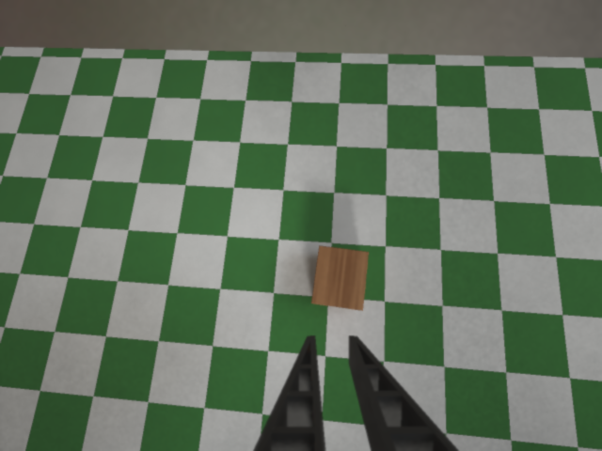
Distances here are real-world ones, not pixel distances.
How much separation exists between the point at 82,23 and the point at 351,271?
1834mm

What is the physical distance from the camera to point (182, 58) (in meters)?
0.294

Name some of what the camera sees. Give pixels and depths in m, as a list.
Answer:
- block (340,278): 0.198 m

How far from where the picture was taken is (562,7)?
129.4 centimetres

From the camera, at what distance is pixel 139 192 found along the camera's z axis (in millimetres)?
264

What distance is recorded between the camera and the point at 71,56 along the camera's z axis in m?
0.302

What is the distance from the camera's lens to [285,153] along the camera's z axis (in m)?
0.265

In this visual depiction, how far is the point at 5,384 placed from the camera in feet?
0.764

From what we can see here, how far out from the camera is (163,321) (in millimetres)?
237

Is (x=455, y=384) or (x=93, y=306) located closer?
(x=455, y=384)

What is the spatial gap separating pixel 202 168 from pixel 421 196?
7.00 inches

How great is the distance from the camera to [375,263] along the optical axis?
23.8 centimetres

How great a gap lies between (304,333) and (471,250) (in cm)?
13.7

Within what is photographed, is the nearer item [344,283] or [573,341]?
[344,283]

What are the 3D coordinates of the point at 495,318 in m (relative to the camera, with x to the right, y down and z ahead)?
(0.136, 0.065, 0.224)

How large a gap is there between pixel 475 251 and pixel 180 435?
245 mm

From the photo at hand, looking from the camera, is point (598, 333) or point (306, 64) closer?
point (598, 333)

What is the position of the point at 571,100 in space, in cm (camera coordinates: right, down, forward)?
(22.0, -10.2, 26.1)
